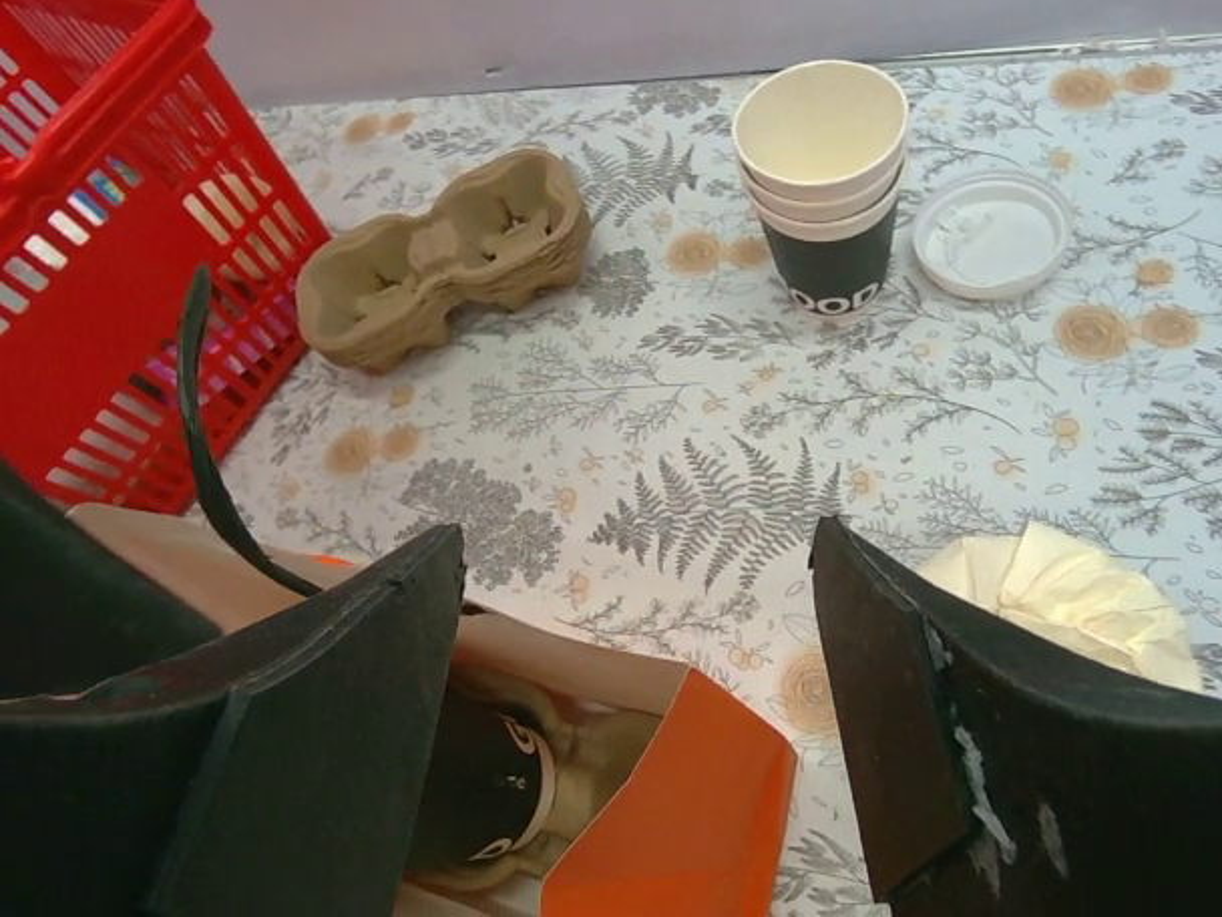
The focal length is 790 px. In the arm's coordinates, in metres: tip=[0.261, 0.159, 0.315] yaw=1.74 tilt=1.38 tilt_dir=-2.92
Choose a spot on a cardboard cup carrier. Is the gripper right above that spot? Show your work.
Cardboard cup carrier: pixel (443, 254)
Where the gripper would land: (805, 753)
Gap right in the image ≈ -0.210 m
Gap up in the image ≈ 0.320 m
Image right, in the arm's axes = (cos(yaw), sin(yaw)) = (cos(1.74), sin(1.74)) = (-0.168, 0.986)
Image up, in the arm's axes = (-sin(yaw), cos(yaw)) = (-0.986, -0.168)
Move = gap right * image right + gap up * image up = -0.210 * (-0.168, 0.986) + 0.320 * (-0.986, -0.168) = (-0.280, -0.261) m
Target = tip + move = (0.261, 0.159) + (-0.280, -0.261) = (-0.019, -0.102) m
Distance to move = sqrt((-0.280)^2 + (-0.261)^2) = 0.383 m
Lined up (within 0.02 m)? 0.383 >= 0.02, so no
